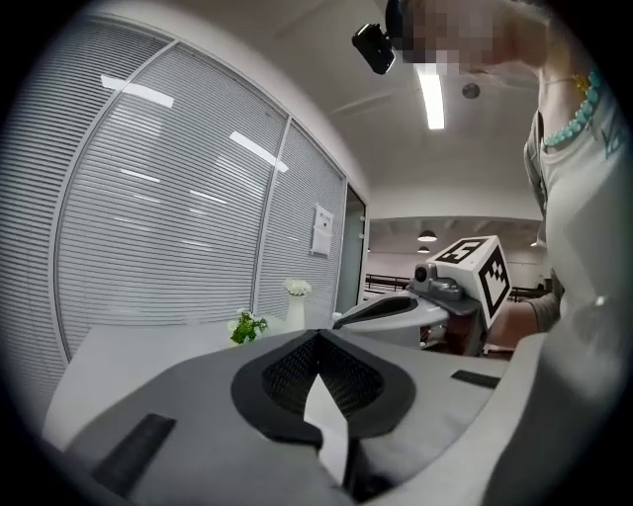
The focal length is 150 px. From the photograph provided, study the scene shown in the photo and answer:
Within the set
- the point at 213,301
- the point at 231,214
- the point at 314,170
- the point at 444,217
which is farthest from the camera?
the point at 444,217

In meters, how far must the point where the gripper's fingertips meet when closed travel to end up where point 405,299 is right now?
0.096

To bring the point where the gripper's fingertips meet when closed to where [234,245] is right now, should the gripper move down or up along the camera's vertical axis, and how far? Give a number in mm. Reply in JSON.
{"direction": "up", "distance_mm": 105}

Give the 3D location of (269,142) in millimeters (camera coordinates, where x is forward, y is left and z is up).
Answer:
(974, 383, 870)

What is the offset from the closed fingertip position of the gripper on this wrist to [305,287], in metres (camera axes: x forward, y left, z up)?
(0.571, 0.071, -0.101)

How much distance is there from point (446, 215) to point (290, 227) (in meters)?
2.692

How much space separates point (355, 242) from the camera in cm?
274.0

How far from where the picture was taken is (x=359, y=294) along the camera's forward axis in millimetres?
2590

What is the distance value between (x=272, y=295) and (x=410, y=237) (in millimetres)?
4741

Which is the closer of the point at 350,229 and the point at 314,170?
the point at 314,170

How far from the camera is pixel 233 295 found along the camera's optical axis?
0.834 meters

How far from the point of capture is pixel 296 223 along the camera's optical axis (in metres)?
1.261

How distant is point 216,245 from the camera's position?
74.4 cm

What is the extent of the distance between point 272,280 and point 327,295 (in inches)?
32.62

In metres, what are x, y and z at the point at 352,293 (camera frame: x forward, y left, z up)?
(2.628, -0.616, -0.713)

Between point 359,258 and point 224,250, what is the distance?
2.296m

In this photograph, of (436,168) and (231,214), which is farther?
(436,168)

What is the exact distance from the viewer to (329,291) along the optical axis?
5.705 ft

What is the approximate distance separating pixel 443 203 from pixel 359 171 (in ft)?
5.396

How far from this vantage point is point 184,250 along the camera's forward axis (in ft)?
1.982

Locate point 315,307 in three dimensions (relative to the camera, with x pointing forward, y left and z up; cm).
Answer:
(151.0, 3.9, -56.7)

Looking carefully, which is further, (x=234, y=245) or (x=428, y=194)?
(x=428, y=194)

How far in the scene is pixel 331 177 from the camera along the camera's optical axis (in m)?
1.726

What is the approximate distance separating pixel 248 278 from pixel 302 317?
47.3cm

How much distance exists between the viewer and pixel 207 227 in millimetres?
698

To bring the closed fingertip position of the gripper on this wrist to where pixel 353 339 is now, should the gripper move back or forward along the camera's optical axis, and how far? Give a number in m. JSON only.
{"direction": "back", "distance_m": 0.020}

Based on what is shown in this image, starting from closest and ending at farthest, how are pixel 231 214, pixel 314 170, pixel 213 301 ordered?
pixel 213 301 < pixel 231 214 < pixel 314 170
